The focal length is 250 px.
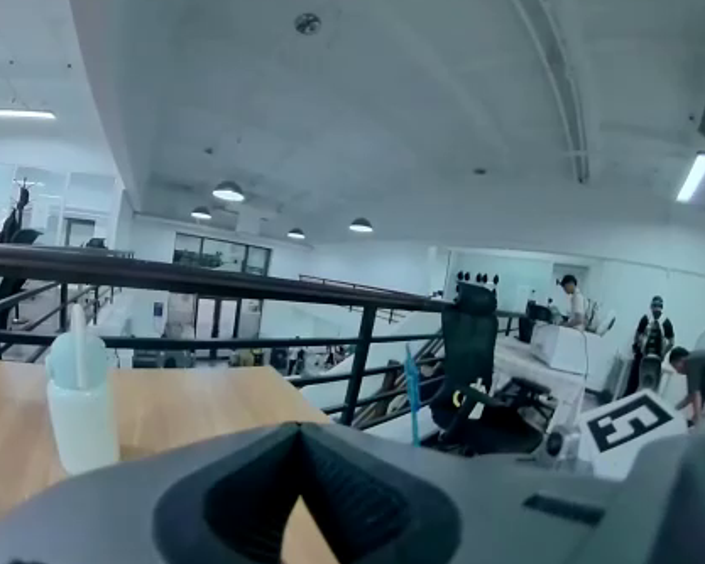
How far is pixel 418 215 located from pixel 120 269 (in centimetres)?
596.0

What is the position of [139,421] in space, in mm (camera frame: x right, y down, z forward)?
(-351, 237, 299)

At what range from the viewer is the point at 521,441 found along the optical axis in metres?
1.049

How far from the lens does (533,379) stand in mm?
1309

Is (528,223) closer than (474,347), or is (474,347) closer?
(474,347)

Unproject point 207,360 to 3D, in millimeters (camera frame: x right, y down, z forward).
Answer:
(-4201, 2310, 6438)

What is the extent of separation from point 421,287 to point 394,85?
4.508 metres

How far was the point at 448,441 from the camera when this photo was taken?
1.103 metres

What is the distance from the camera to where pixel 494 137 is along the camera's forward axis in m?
3.619

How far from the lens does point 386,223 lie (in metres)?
6.288

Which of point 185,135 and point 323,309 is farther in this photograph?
point 323,309

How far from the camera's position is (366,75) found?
2.684 metres

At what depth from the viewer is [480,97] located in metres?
2.818

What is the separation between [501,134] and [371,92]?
2085 mm

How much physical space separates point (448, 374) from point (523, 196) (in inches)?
191.07

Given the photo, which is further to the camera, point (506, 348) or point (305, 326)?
point (305, 326)

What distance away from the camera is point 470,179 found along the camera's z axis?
5111 millimetres

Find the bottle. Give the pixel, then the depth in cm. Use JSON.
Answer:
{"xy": [80, 409], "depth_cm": 16.2}
